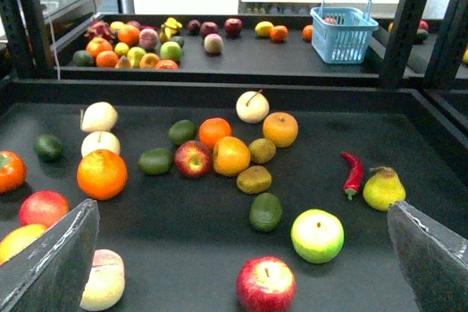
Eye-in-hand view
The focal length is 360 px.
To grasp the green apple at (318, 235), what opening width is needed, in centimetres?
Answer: 8.6
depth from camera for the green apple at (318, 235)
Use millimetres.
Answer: 572
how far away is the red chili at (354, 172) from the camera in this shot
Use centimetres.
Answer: 76.4
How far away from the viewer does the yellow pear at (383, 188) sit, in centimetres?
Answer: 68.1
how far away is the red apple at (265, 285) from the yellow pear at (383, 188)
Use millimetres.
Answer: 338
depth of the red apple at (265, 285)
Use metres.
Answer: 0.487
